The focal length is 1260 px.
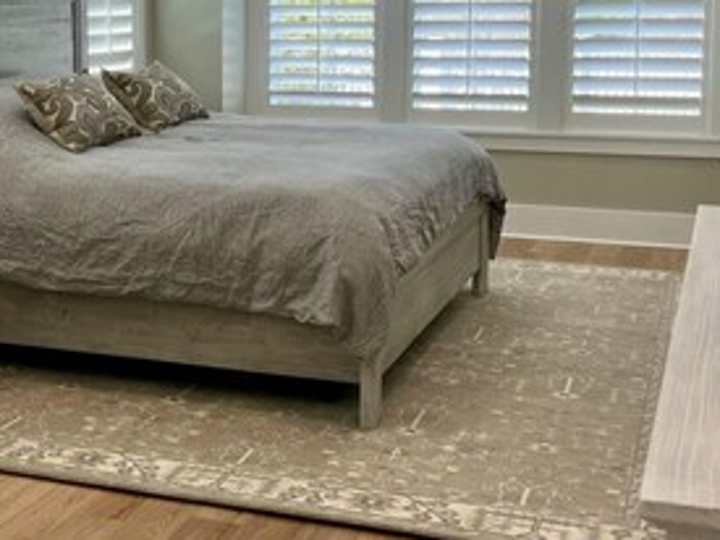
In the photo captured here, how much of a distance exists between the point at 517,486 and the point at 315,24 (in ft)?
13.3

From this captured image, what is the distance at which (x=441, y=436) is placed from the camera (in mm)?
3655

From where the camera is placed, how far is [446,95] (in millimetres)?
6701

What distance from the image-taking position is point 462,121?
6705mm

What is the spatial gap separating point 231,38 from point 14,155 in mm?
2892

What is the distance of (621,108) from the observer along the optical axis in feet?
21.2

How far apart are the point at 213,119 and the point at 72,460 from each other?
7.58 ft

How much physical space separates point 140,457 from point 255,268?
2.09 ft

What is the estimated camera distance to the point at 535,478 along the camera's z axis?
3.37 m

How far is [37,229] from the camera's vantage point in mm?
3854

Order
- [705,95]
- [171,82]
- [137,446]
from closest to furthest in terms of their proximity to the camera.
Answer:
1. [137,446]
2. [171,82]
3. [705,95]

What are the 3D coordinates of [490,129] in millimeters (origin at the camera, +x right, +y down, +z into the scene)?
(672, -732, 6647)

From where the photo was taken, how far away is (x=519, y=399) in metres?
4.01

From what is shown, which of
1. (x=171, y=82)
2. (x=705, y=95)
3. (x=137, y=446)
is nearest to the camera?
(x=137, y=446)

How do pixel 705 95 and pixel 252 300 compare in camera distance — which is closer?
pixel 252 300

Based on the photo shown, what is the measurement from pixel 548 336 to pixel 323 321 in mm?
1437

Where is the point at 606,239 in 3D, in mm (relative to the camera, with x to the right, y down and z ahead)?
(1231, -163, 6625)

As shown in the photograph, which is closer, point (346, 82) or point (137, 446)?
point (137, 446)

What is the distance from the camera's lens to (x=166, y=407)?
3.82 m

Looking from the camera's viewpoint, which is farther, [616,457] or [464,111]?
[464,111]

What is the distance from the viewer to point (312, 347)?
3.72 m

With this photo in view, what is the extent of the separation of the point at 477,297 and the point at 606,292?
1.90 ft

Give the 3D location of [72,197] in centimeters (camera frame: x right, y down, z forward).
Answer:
(-89, -22, 382)
